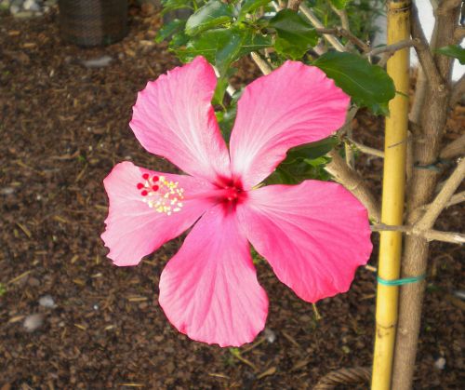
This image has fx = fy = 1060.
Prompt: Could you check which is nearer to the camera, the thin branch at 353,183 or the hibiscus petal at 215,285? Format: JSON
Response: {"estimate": "hibiscus petal"}

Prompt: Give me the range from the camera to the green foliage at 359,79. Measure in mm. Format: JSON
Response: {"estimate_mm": 540}

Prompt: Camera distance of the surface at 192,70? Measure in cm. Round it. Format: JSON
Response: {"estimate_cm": 50}

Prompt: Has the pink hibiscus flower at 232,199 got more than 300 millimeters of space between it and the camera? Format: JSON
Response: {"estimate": true}

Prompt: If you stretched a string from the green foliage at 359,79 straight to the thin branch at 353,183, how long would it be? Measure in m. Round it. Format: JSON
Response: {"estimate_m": 0.19}

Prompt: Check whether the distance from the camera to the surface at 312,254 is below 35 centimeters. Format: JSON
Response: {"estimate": false}

